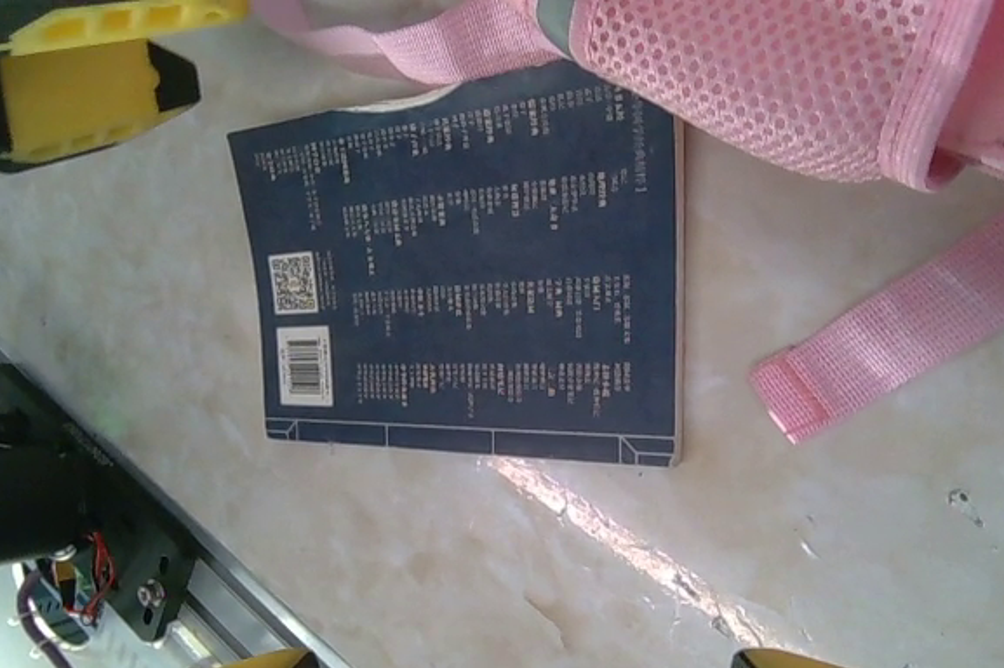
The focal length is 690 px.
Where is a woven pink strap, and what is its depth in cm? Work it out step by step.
Position in the image: (952, 303)
Edge pixels: (902, 278), (951, 356)
Apparent size = sqrt((951 - 902)^2 + (356 - 278)^2) = 92 px
Physical size: about 2.5 cm
Depth = focal length * physical size / apparent size = 690 * 2.5 / 92 = 18.8 cm
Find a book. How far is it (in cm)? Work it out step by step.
Position in the image: (465, 247)
Edge pixels: (453, 450), (457, 87)
Apparent size = sqrt((457 - 453)^2 + (450 - 87)^2) = 363 px
Physical size: about 13.0 cm
Depth = focal length * physical size / apparent size = 690 * 13.0 / 363 = 24.7 cm
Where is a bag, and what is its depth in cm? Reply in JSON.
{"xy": [848, 91], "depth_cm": 13.2}
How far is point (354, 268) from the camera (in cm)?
27.2
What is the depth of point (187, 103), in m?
0.237
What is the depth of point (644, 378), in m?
0.223
